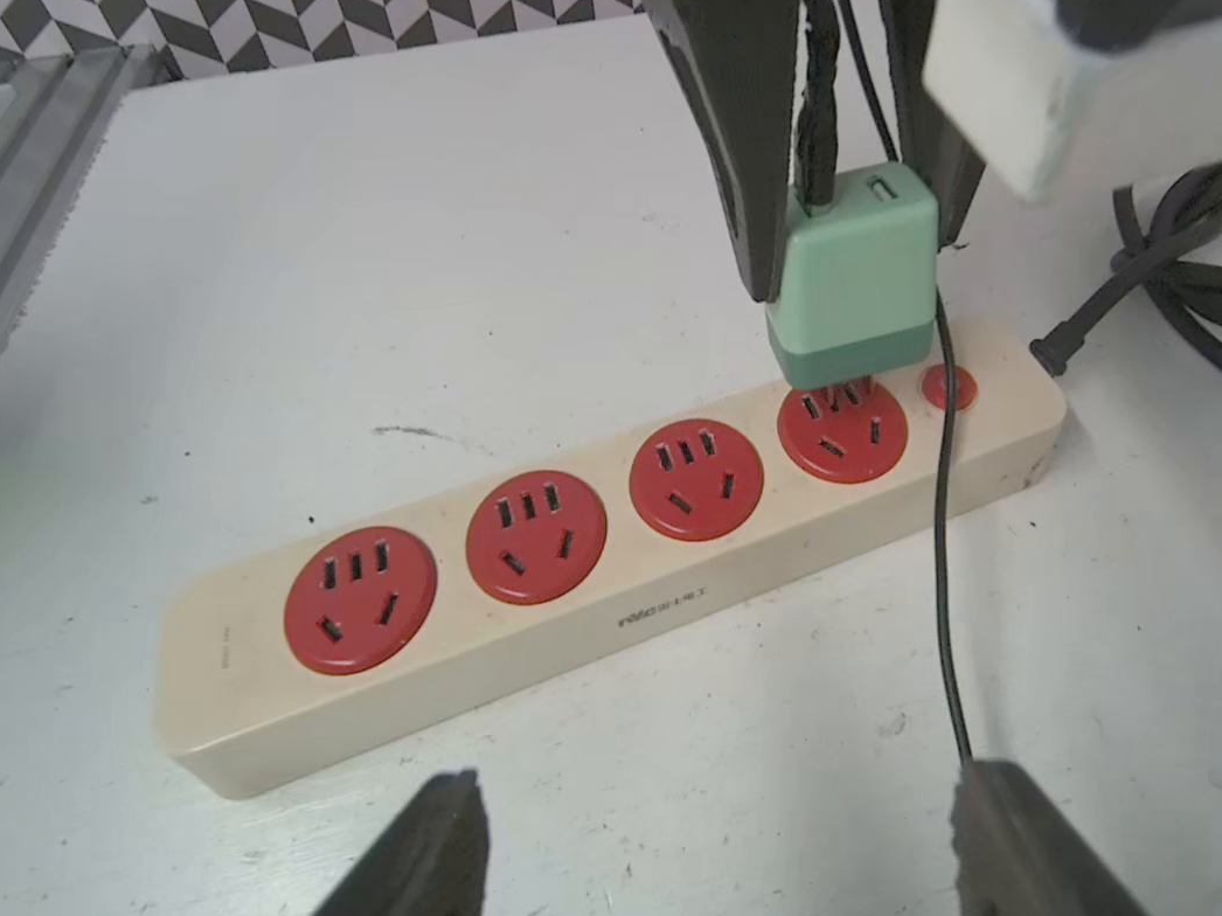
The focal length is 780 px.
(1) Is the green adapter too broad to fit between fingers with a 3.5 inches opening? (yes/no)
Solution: No.
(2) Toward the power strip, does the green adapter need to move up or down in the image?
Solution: Down.
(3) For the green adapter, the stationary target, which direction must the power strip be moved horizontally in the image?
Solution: Right.
